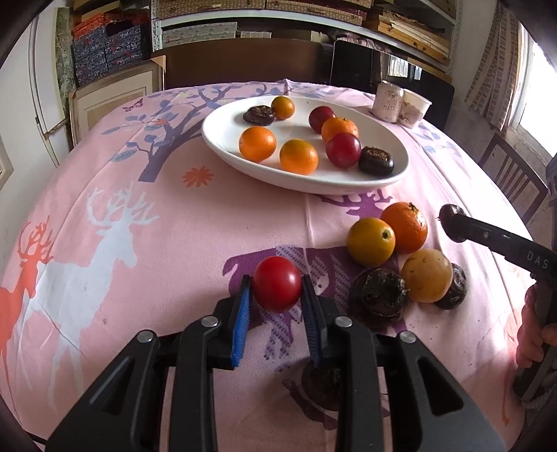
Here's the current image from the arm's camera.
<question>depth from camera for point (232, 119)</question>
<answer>26.9 cm</answer>
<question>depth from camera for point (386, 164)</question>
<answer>20.0 cm</answer>
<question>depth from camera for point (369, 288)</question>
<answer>12.0 cm</answer>
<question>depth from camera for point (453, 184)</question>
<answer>25.4 cm</answer>
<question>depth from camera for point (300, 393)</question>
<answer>9.6 cm</answer>
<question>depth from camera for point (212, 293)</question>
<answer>13.3 cm</answer>
